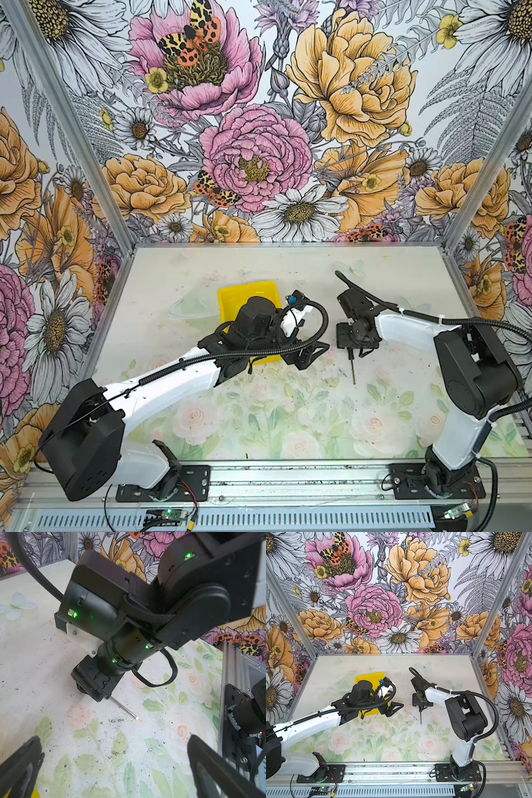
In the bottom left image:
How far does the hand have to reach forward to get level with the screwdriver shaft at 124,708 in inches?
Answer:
7.0 inches
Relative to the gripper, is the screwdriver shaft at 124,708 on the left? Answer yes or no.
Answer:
no
